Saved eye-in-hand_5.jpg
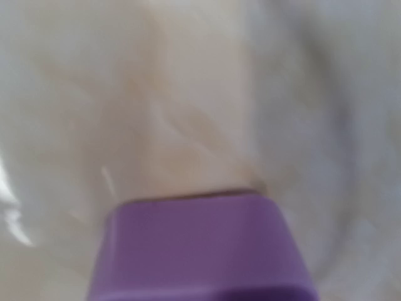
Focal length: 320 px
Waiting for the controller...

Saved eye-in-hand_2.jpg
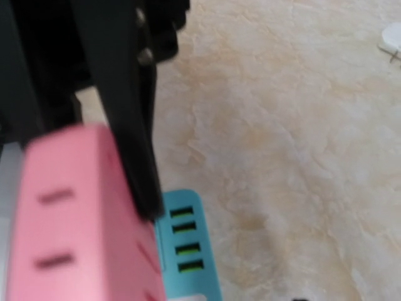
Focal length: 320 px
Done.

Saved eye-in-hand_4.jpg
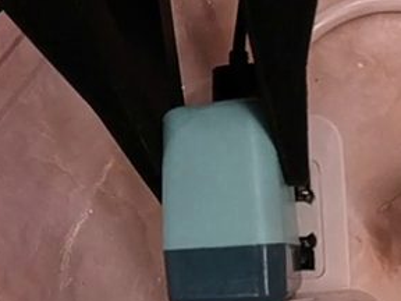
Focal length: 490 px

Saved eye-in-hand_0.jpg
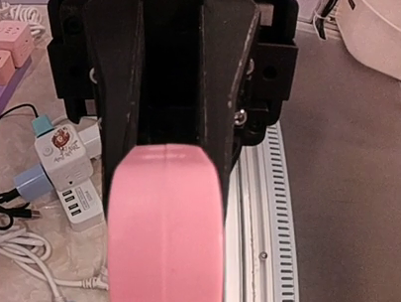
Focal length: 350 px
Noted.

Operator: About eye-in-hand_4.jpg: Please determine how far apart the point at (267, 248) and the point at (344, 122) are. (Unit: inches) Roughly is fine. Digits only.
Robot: 3
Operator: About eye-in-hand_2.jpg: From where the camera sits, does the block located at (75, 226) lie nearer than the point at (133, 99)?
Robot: Yes.
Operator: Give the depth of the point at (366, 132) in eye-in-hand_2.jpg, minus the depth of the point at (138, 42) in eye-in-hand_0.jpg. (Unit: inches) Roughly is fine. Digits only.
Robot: 6
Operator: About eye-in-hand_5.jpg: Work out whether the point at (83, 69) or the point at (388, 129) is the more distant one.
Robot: point at (388, 129)
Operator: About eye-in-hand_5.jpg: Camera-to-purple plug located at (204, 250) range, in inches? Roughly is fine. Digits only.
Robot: 3
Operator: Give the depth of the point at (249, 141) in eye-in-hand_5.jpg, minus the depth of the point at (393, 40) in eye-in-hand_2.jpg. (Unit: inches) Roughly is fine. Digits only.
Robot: -9
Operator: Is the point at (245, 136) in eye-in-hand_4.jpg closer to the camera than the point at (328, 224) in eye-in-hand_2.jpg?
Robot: Yes.
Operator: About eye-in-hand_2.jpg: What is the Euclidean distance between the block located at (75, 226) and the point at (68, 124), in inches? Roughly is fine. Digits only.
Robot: 3
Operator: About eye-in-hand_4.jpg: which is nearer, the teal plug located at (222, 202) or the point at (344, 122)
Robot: teal plug located at (222, 202)
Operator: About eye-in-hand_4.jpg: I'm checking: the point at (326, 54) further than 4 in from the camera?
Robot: Yes.
